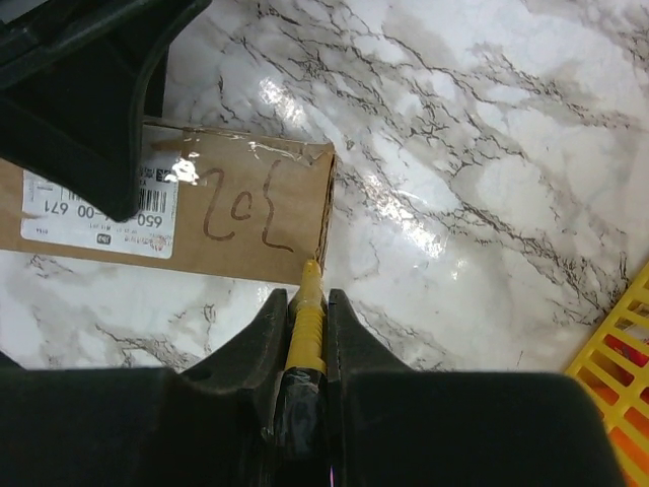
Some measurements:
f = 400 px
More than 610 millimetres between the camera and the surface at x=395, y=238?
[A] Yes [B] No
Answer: B
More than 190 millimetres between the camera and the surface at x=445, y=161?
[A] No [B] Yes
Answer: B
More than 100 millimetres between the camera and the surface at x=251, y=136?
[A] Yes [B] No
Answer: A
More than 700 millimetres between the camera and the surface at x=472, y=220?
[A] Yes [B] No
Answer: B
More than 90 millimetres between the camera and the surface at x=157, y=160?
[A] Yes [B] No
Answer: A
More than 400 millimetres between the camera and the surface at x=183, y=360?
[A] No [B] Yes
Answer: A
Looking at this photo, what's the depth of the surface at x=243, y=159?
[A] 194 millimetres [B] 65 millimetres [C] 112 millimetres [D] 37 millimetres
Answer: A
